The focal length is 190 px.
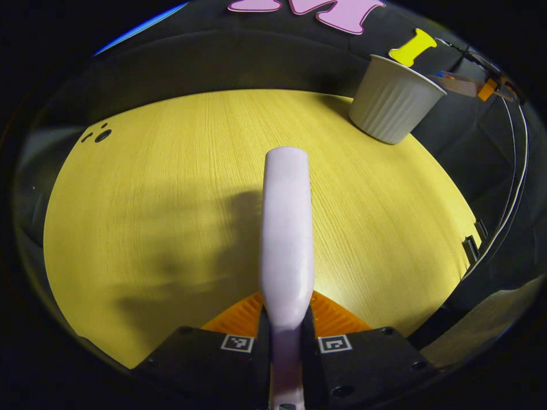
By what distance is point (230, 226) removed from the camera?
197 millimetres

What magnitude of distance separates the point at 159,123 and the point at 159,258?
282 millimetres

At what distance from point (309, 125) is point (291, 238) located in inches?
11.28

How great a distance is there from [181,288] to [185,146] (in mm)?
227

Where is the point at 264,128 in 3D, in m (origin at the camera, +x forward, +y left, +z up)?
(0.285, 0.017, 0.147)

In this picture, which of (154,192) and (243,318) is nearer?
(243,318)

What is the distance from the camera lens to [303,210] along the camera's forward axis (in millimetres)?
116

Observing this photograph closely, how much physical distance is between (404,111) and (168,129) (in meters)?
0.44

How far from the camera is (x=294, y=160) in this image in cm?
13.2

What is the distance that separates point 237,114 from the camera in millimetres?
302

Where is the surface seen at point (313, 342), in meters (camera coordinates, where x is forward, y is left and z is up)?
(0.065, -0.018, -0.078)

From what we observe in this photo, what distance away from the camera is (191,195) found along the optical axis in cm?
20.9

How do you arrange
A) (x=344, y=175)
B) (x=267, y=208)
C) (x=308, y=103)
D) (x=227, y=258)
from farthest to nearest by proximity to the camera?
(x=308, y=103), (x=344, y=175), (x=227, y=258), (x=267, y=208)

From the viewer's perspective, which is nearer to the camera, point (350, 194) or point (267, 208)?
point (267, 208)

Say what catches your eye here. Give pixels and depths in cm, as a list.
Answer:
- yellow wooden table (159, 188): 20.8 cm
- pale broom handle (286, 228): 10.9 cm

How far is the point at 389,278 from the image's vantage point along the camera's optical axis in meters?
0.18

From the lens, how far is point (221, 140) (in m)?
0.26

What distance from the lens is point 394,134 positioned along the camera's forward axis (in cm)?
30.1
